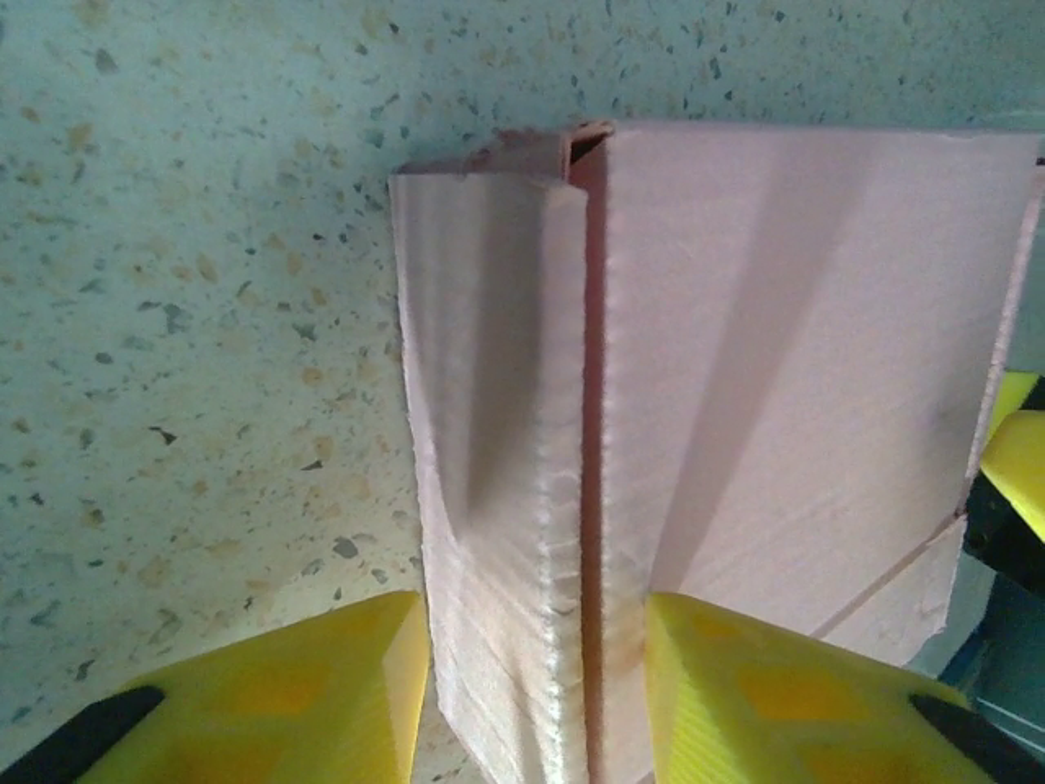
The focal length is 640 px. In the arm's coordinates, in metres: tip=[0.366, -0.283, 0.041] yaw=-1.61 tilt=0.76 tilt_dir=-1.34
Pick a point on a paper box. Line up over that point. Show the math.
Paper box: at (706, 351)
Spot straight below the gripper: (531, 624)
Gap right in the image ≈ 0.021 m
Gap up in the image ≈ 0.040 m
Image right, in the arm's axes = (cos(yaw), sin(yaw)) = (cos(-1.61), sin(-1.61)) = (-0.039, -0.999)
Image up, in the arm's axes = (-sin(yaw), cos(yaw)) = (0.999, -0.039)
Move = gap right * image right + gap up * image up = 0.021 * (-0.039, -0.999) + 0.040 * (0.999, -0.039) = (0.039, -0.023) m
Target = tip + move = (0.366, -0.283) + (0.039, -0.023) = (0.405, -0.306) m
Length of the move = sqrt(0.039^2 + (-0.023)^2) = 0.045 m
Lined up to begin with (within 0.02 m)? 0.045 >= 0.02, so no
